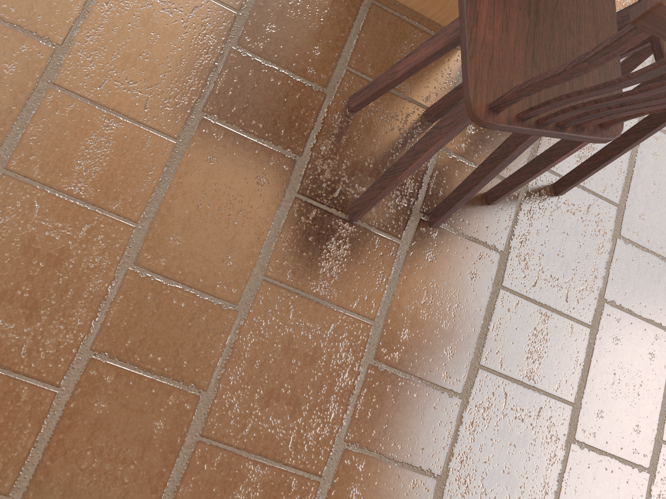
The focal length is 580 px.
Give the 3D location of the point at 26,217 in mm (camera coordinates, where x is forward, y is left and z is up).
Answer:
(1673, 888, 91)

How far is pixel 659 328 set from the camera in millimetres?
2269

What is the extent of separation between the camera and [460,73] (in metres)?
2.20

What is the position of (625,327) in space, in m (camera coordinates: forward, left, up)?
(2.22, -1.13, -0.30)

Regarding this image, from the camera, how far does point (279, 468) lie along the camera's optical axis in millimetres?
1759

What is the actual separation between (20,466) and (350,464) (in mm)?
945

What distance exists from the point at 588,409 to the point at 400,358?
2.50 ft

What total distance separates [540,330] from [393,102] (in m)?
0.99

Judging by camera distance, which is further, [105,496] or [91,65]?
[91,65]

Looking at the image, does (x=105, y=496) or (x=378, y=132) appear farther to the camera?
(x=378, y=132)

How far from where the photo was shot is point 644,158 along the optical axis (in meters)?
2.40

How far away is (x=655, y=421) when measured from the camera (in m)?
2.19

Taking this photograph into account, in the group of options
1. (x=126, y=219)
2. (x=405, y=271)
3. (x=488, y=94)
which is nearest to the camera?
(x=488, y=94)

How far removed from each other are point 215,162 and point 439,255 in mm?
836

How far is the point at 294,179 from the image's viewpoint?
6.34ft

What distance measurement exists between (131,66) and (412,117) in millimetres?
976

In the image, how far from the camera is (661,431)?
86.2 inches

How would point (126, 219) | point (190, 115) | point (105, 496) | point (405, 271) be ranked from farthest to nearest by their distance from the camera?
point (405, 271), point (190, 115), point (126, 219), point (105, 496)

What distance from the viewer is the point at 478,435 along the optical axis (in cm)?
197

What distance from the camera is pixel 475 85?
117 cm

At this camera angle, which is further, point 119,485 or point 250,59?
point 250,59

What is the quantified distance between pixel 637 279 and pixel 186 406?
1.76 m

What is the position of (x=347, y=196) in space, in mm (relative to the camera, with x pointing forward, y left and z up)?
(1979, -50, 182)
